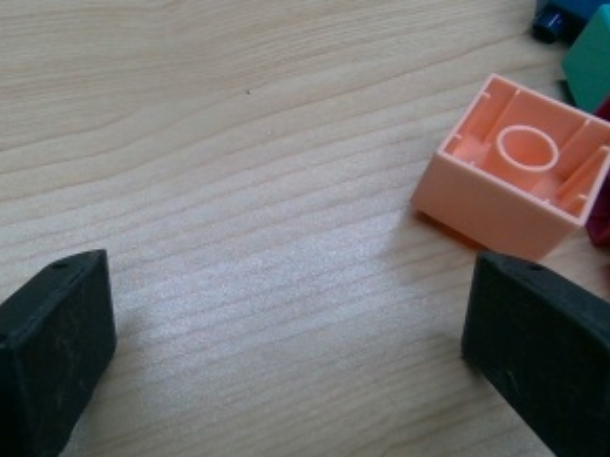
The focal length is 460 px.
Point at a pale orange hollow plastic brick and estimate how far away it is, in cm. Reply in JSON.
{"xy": [508, 185], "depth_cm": 9.2}
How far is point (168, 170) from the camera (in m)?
0.13
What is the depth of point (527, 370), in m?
0.07
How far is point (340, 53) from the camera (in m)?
0.15
